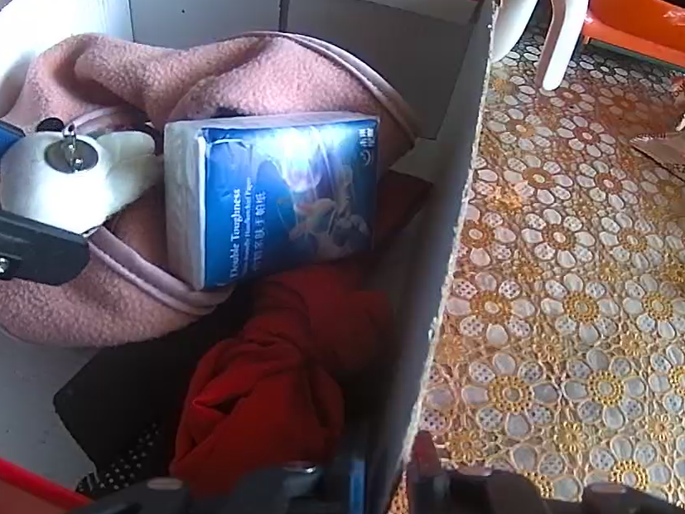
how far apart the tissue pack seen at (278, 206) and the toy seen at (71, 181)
2.7 inches.
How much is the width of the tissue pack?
2.0 inches.
